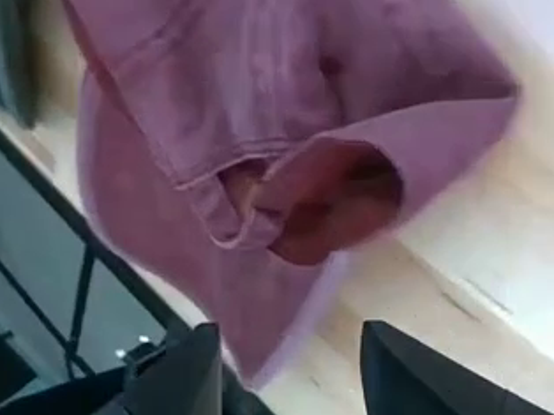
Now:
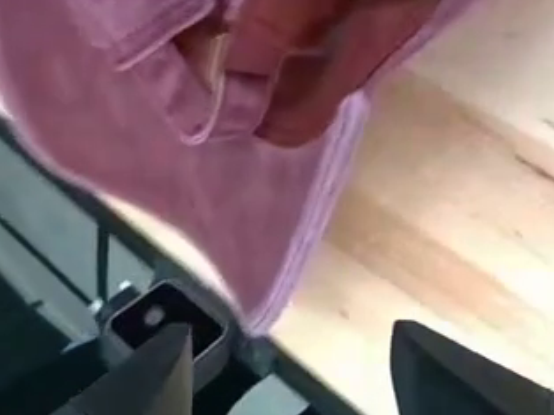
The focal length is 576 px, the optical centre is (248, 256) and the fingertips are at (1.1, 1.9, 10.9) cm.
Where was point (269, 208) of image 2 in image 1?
[273, 301]
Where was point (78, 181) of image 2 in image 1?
[123, 255]
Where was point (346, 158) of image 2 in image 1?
[334, 286]
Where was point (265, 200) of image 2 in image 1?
[270, 295]
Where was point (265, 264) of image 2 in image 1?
[265, 341]
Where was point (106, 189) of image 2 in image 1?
[144, 265]
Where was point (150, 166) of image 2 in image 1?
[183, 254]
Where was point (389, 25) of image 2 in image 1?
[367, 212]
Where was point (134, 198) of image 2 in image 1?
[165, 275]
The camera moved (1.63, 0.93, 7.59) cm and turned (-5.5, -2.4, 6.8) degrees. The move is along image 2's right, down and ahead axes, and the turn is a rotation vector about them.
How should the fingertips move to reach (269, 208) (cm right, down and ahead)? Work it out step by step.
In image 1: (273, 301)
Lens distortion: small
Without the rotation = (273, 301) rotated by (5.5, 2.4, -6.8) degrees = (299, 241)
Disparity in y = 241 - 208 = 33 px
Pixels from centre = 241 - 256 = -15 px
Depth = (focal length * move down - pixels from centre * move ahead) / disparity = (576 * 0.93 - (-15) * 7.59) / 33 = (535.68 - (-113.85)) / 33 = 649.53 / 33 = 19.7 cm
Right of the camera = (x - centre x) * depth / focal length = (269 - 248) * 19.7 / 576 = 0.7 cm
Down from the camera = (y - centre y) * depth / focal length = (208 - 256) * 19.7 / 576 = -1.6 cm
From the fingertips = (right, down, depth) - fingertips = (0.7, -1.6, 19.7) - (1.1, 1.9, 10.9) = (-0.4, -3.5, 8.8) cm
Between the fingers? no
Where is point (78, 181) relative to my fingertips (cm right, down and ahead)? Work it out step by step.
In image 1: (123, 255)
Lens distortion: small
Without the rotation = (123, 255) rotated by (5.5, 2.4, -6.8) degrees = (145, 213)
Disparity in x = 145 - 78 = 67 px
Pixels from centre = 145 - 248 = -103 px
Depth = (focal length * move right - pixels from centre * move ahead) / disparity = (576 * 1.63 - (-103) * 7.59) / 67 = (938.88 - (-781.77)) / 67 = 1720.65 / 67 = 25.7 cm
Right of the camera = (x - centre x) * depth / focal length = (78 - 248) * 25.7 / 576 = -7.6 cm
Down from the camera = (y - centre y) * depth / focal length = (181 - 256) * 25.7 / 576 = -3.3 cm
From the fingertips = (right, down, depth) - fingertips = (-7.6, -3.3, 25.7) - (1.1, 1.9, 10.9) = (-8.7, -5.2, 14.8) cm
Between the fingers? no
